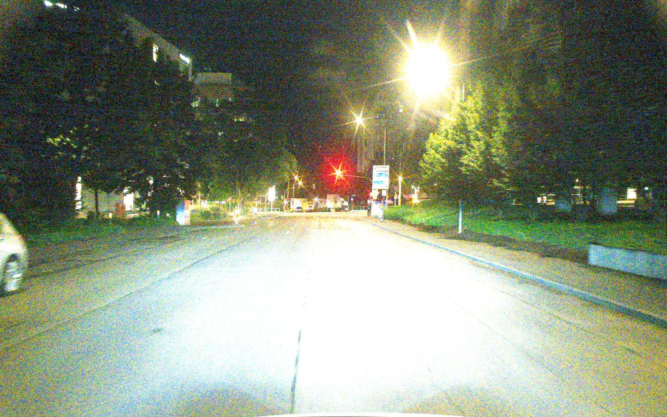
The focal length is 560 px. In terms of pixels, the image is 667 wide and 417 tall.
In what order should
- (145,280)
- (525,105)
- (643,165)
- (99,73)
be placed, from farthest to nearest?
1. (99,73)
2. (525,105)
3. (643,165)
4. (145,280)

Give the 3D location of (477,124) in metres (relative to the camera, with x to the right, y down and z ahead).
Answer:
(6.23, -3.45, 25.17)

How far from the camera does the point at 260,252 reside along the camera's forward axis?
17.7 m

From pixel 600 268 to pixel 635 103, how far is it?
12.9 feet

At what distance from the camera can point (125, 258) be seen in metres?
15.4

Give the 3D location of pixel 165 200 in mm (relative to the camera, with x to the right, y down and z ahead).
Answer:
(-10233, -270, 33115)

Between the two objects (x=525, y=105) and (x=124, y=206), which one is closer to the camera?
(x=525, y=105)

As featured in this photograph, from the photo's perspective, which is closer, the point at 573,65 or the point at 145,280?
the point at 145,280

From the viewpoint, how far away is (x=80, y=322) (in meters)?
7.05

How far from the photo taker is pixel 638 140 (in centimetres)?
1414

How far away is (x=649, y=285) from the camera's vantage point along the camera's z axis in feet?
35.3

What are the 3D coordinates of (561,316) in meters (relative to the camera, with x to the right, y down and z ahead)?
(3.24, 1.55, 8.16)

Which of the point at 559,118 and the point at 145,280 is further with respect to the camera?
the point at 559,118

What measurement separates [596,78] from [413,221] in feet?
97.0

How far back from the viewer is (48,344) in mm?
5899

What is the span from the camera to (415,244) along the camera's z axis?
23.6m

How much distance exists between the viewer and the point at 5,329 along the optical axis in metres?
6.62

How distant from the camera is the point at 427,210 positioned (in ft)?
157

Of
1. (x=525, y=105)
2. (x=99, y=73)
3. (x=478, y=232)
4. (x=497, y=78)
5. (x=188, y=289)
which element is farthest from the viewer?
(x=478, y=232)

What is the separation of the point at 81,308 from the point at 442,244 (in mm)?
16549

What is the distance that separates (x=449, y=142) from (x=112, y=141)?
50.9ft

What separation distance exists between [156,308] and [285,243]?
44.6 feet

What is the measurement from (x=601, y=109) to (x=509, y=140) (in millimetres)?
4568
